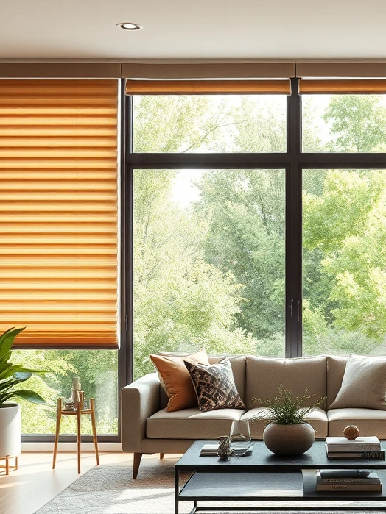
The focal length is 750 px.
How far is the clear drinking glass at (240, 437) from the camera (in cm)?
394.1
